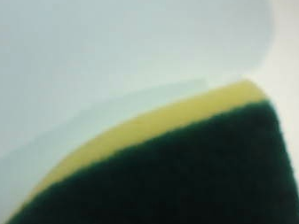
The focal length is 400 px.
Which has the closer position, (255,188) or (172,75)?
(255,188)

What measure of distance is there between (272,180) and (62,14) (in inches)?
2.40

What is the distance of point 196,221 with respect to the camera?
78mm

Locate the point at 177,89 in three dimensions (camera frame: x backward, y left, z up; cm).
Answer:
(-10.5, -0.7, 0.6)

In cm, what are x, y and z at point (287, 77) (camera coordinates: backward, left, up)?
(-11.4, -4.0, 1.0)

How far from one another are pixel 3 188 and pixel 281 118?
2.97 inches

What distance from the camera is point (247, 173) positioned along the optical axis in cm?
8.0

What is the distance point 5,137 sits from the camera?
9.5 centimetres

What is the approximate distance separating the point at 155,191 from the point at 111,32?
44 mm

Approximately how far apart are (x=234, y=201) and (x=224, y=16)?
0.05m

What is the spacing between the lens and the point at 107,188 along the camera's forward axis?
76 millimetres

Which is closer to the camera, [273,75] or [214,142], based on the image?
[214,142]

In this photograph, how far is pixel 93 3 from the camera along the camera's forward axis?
0.10m

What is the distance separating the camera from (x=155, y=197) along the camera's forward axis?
7.7 centimetres

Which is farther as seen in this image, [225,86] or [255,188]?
[225,86]

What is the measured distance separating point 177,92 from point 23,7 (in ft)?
0.13

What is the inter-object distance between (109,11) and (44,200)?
4.8 cm

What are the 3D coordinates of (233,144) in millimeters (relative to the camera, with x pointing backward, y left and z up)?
(-80, -17, -7)

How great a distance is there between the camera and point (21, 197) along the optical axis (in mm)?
96

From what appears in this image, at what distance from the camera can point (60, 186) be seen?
7.8cm

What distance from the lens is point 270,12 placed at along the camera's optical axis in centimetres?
11.2
